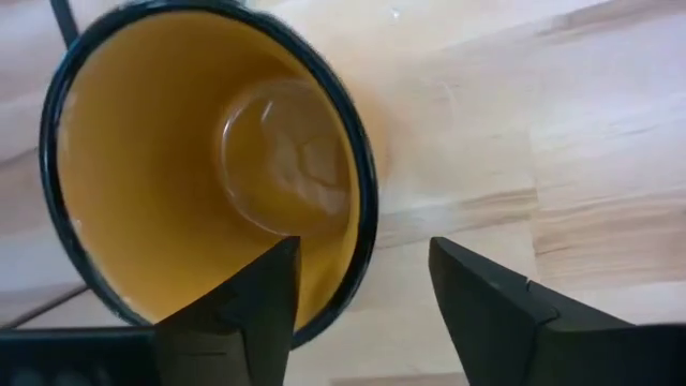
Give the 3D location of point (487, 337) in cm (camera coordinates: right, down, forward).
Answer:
(3.2, 3.2, 7.7)

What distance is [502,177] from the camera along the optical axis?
0.178 m

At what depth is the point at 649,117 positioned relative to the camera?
0.160 meters

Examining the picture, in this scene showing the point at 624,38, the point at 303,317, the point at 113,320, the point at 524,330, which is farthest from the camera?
the point at 113,320

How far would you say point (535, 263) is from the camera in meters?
0.183

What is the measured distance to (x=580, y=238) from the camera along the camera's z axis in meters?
0.176

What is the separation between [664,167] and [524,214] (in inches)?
2.52

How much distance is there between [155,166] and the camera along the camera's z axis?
14.8 centimetres

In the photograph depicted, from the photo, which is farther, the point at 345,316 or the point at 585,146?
the point at 345,316

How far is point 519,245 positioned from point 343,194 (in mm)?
96

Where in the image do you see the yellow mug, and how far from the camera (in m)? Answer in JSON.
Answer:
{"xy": [204, 161], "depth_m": 0.180}

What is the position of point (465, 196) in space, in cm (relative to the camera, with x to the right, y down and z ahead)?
(6.5, 0.3, 18.4)

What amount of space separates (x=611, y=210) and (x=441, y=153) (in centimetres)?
8.7

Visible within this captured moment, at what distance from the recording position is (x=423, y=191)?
188mm

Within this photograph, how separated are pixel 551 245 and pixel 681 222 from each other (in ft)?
0.187

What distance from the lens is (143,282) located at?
12.8 cm

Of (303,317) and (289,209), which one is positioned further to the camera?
(289,209)

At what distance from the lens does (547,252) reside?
180mm
